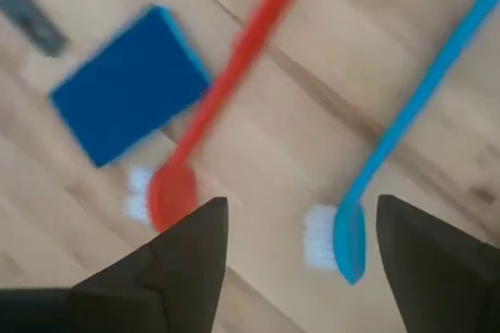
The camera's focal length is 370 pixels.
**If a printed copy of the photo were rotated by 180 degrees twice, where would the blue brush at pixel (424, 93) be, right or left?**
right

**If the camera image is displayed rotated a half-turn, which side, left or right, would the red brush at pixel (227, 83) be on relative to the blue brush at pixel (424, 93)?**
right

